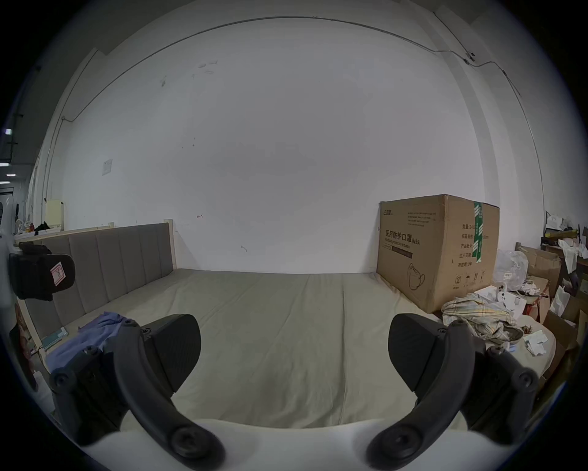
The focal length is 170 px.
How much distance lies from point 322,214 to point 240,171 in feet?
2.00

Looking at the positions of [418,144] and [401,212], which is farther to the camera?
[418,144]

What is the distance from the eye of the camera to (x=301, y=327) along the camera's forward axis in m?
0.55

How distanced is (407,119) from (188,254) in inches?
79.09

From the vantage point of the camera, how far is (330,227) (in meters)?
1.12

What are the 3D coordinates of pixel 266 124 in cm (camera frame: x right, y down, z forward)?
(-18.5, -75.9, 102.9)

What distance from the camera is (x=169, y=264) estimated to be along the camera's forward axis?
104.0 centimetres

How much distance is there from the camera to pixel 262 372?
1.119ft

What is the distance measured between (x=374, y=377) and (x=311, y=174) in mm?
1075

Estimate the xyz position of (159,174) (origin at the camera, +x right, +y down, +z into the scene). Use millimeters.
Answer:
(-1076, -492, 1064)

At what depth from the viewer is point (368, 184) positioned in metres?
1.08

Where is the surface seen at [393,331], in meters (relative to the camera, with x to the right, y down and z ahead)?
(0.058, 0.055, 0.081)

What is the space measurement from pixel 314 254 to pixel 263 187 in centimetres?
55.3

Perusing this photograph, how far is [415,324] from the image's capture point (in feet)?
0.21

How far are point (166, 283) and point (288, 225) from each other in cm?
84.9

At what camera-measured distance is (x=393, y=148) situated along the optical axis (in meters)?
1.03

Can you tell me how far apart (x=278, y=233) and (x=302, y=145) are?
0.60 meters

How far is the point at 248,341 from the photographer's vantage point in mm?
459

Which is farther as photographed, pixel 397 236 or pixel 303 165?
pixel 303 165

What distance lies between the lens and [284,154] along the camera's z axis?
41.67 inches
